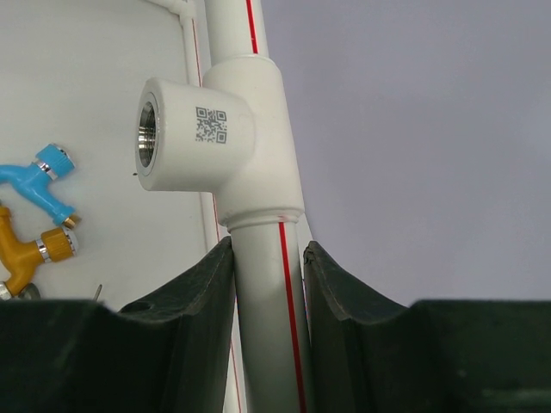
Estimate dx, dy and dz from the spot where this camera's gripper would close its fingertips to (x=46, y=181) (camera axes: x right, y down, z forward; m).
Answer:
(-0.273, -0.047, 0.250)

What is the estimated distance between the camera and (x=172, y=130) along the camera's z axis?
10.0 cm

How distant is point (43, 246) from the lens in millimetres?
377

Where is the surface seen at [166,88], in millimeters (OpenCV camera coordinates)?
(-34, -36, 103)

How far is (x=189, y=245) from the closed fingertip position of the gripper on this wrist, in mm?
393

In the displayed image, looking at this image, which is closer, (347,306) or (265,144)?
(347,306)

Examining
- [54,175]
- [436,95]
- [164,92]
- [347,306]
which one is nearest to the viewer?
[347,306]

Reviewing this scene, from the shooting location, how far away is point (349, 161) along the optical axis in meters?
0.600

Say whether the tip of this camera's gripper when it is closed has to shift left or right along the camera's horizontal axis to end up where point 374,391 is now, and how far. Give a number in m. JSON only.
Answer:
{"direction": "right", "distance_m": 0.019}

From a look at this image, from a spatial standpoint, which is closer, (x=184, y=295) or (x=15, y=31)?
(x=184, y=295)

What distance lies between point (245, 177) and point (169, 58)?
1.792 ft

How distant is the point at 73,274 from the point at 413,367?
461 millimetres

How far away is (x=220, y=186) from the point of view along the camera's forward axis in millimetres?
121

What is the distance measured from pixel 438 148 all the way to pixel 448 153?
0.016 meters

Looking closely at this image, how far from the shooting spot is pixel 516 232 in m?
0.429

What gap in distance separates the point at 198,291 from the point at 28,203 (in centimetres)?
41.4

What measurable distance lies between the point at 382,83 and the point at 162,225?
40.4 cm

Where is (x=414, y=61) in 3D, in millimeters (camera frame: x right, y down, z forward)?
(199, -209, 483)

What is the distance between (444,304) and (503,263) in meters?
0.507

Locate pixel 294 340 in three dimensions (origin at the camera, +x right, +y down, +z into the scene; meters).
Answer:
(0.006, 0.047, 0.117)

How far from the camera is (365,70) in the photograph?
1.784 ft

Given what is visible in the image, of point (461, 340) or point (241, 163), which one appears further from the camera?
point (241, 163)

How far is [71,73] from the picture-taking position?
1.528ft

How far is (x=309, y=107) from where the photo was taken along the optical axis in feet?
2.121

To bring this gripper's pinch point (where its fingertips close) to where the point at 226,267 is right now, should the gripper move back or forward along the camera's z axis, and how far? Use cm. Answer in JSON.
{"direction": "back", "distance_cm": 3.1}

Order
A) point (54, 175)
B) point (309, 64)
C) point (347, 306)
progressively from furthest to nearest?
point (309, 64)
point (54, 175)
point (347, 306)

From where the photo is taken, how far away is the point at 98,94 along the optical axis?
48.3 cm
